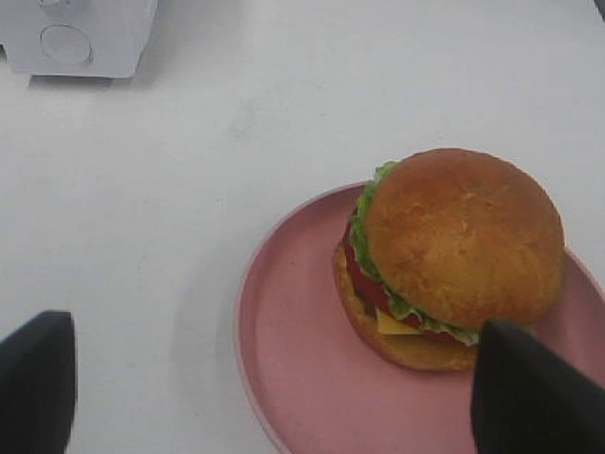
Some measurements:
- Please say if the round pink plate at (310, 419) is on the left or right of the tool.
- right
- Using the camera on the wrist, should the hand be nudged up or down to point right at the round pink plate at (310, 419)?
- down
